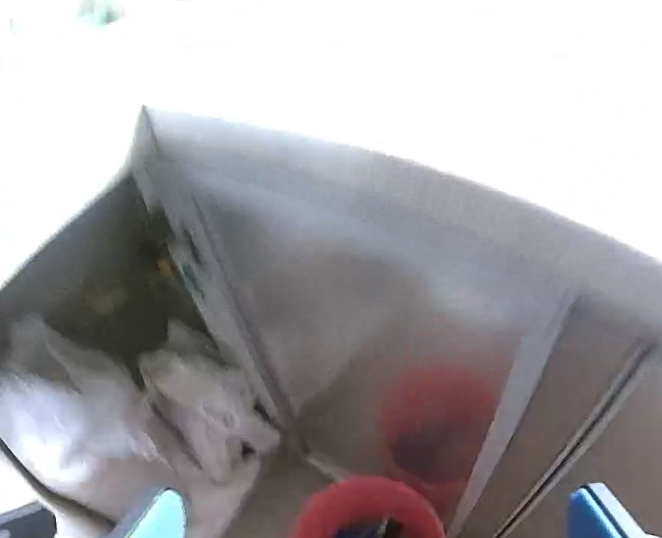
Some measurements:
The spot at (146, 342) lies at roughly 59.2 centimetres from the camera.
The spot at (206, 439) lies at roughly 63.0 centimetres from the camera.
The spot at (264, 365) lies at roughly 52.9 centimetres from the camera.
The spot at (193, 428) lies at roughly 61.7 centimetres from the camera.
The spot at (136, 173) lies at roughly 29.4 centimetres from the camera.
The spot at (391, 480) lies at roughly 56.5 centimetres from the camera.
